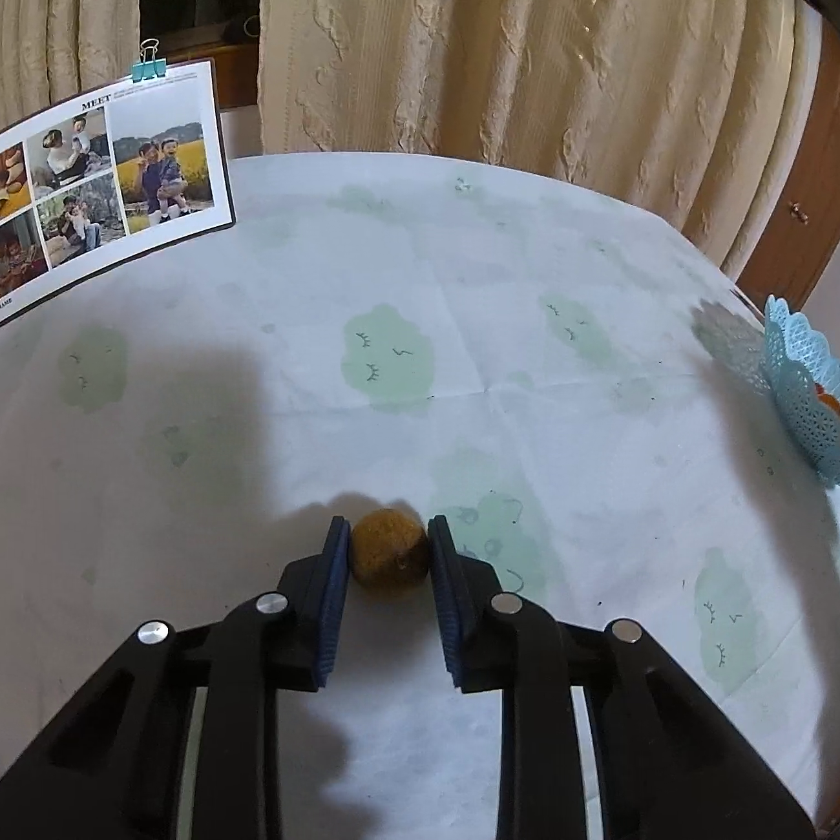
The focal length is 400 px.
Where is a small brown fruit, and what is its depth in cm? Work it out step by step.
Position in the image: (391, 550)
Endpoints: (389, 507), (389, 592)
Apparent span = 592 − 507 = 85 px
Physical span ≈ 2.6 cm
Distance from the camera = focal length × physical span / apparent span = 400 × 2.6 / 85 = 12.2 cm
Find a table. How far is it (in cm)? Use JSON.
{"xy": [458, 272], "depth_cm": 23.7}
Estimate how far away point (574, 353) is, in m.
0.202
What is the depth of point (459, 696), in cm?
10.0
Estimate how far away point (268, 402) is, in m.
0.161
